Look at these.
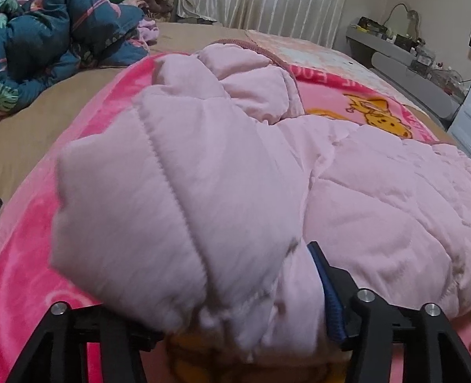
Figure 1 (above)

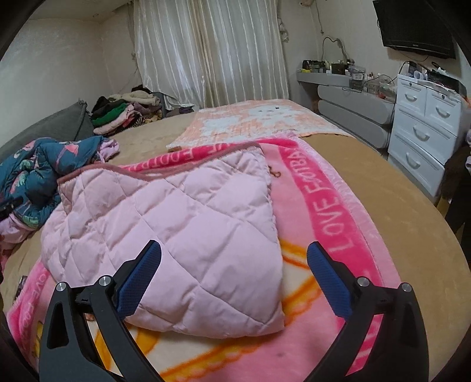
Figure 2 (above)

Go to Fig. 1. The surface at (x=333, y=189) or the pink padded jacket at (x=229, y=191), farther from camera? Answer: The surface at (x=333, y=189).
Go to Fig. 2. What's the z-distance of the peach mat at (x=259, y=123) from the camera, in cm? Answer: Roughly 84.7 cm.
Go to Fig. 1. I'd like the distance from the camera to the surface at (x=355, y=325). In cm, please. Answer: Roughly 6.4 cm.
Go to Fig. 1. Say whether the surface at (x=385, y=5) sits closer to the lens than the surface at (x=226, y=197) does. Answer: No.
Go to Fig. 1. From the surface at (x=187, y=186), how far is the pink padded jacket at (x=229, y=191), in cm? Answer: Roughly 1.5 cm.
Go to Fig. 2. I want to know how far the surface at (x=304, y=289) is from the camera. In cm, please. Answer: Roughly 21.0 cm.
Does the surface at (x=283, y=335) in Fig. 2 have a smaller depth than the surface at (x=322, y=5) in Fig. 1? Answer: Yes.
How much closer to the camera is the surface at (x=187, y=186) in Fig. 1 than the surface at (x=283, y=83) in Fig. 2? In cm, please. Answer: 215.9 cm.
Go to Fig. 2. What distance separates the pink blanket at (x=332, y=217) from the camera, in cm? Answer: Roughly 30.1 cm.
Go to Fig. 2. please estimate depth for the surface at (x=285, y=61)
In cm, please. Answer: Roughly 207.0 cm.
